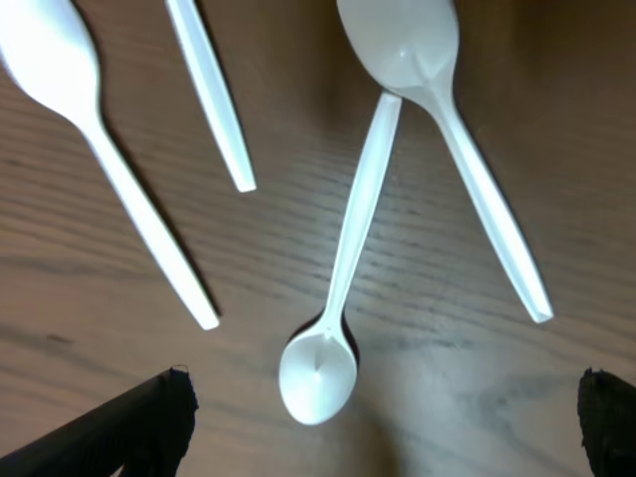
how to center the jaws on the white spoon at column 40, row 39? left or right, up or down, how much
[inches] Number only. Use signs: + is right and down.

(-5.1, -2.7)

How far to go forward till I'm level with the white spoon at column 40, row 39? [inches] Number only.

4.4

